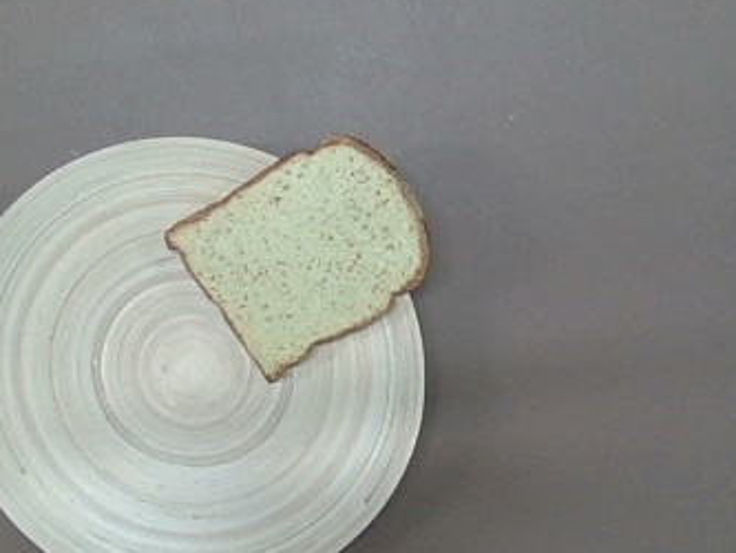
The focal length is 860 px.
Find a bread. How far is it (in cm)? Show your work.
Pixel: (314, 246)
Edge pixels: (262, 173), (357, 328)
Size in pixels = √((357 − 262)² + (328 − 173)²) = 182 px
True size ≈ 10.8 cm
Distance = focal length × true size / size in pixels = 860 × 10.8 / 182 = 51.0 cm
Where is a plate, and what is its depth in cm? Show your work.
Pixel: (127, 434)
Edge pixels: (14, 207), (341, 545)
Size in pixels = √((341 − 14)² + (545 − 207)²) = 470 px
True size ≈ 29.7 cm
Distance = focal length × true size / size in pixels = 860 × 29.7 / 470 = 54.3 cm
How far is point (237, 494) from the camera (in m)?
0.574
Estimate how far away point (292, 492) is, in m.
0.568
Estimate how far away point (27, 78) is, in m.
0.544
